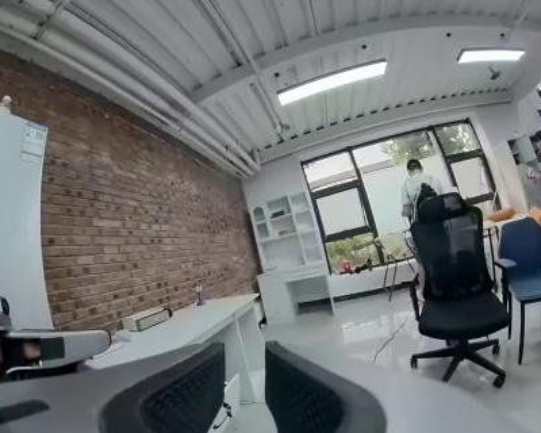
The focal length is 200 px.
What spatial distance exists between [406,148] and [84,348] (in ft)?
14.424

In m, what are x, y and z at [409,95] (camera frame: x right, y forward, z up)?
(2.274, 2.904, 2.000)

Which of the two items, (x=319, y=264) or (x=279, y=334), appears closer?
(x=279, y=334)

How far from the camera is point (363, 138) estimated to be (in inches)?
137.81

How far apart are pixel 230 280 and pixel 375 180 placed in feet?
9.649

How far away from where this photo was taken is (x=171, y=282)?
1475 millimetres

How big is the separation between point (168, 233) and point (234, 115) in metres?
1.873

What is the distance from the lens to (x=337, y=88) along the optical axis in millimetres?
2584

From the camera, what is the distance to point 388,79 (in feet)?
8.179

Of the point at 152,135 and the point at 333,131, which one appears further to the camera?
the point at 333,131

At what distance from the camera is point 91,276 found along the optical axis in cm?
86.5

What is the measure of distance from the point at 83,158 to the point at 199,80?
4.801 feet

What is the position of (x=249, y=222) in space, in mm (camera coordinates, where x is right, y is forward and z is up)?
(-372, 3664, -106)

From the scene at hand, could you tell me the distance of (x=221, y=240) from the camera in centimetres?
248.7

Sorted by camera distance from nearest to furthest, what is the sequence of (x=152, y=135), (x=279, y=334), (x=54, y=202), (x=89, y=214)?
(x=54, y=202), (x=89, y=214), (x=152, y=135), (x=279, y=334)

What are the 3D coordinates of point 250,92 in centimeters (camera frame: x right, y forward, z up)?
(-20.3, 233.4, 150.0)

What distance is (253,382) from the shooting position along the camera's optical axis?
1.265 meters

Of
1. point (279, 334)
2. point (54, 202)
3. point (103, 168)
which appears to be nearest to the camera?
point (54, 202)

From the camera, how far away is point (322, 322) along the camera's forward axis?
2434 millimetres

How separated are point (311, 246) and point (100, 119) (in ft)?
9.863

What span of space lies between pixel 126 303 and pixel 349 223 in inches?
135.38

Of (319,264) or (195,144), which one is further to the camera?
(319,264)

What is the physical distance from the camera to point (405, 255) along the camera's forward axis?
9.532 ft
